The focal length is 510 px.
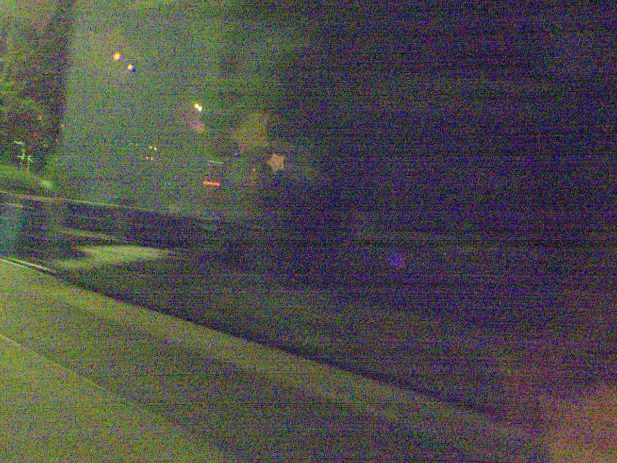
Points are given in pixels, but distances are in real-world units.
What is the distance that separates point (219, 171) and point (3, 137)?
9810mm

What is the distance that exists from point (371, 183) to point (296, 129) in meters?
6.60

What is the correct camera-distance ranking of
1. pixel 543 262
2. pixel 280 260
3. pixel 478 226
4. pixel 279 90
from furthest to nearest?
pixel 478 226 > pixel 543 262 > pixel 280 260 > pixel 279 90

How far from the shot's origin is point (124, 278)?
7238 millimetres

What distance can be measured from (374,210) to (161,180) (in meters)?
5.61

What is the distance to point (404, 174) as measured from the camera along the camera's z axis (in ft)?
39.6

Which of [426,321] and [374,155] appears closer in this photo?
[426,321]

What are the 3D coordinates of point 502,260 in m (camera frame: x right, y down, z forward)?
(4.42, 0.64, 11.58)

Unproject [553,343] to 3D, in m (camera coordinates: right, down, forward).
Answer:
(2.78, 1.22, 5.79)

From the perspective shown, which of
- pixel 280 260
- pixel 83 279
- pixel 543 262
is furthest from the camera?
pixel 543 262

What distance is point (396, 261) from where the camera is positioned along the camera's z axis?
12079 millimetres

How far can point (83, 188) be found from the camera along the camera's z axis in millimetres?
13755

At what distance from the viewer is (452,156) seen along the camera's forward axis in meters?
11.8

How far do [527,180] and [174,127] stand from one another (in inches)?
340

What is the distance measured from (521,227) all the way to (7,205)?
31.1 feet

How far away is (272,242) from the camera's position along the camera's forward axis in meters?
8.62

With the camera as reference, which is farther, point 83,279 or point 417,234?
point 417,234

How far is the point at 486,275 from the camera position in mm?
11677

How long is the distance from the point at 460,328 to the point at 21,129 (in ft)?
56.1

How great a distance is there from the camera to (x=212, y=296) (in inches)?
263

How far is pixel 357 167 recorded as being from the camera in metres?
10.1

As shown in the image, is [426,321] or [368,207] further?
[368,207]

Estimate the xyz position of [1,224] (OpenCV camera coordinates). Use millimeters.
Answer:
(-5603, -121, 9321)
